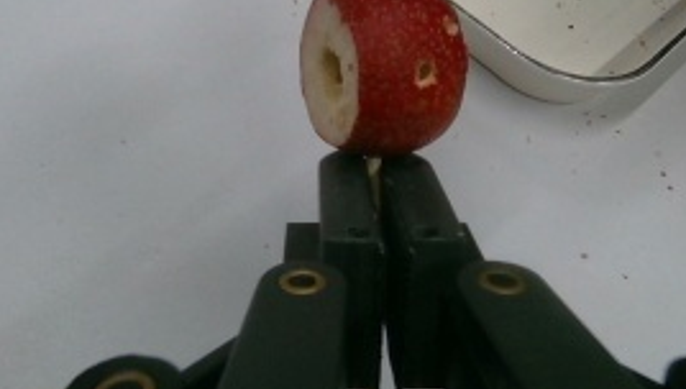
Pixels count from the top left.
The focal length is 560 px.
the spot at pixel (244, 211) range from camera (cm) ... 14.7
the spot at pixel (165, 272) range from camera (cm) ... 13.6
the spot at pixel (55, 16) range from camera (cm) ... 17.1
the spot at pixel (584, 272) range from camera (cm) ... 15.2
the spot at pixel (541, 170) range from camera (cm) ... 16.7
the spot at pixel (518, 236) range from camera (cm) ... 15.5
